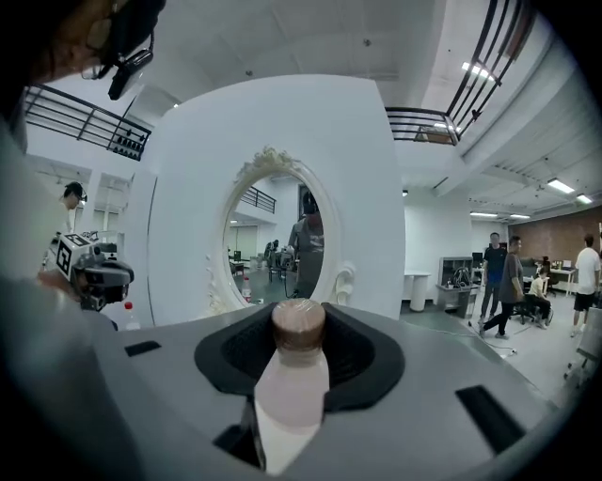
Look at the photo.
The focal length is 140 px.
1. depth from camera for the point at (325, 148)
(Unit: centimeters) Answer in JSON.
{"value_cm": 44.0}
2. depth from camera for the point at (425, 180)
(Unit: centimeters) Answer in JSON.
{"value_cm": 213.0}
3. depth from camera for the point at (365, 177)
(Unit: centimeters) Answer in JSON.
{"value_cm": 41.1}
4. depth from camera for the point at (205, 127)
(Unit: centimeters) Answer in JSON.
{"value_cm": 68.9}
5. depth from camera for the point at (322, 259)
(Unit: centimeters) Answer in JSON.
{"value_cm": 42.9}
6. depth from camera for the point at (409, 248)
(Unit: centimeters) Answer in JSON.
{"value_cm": 253.2}
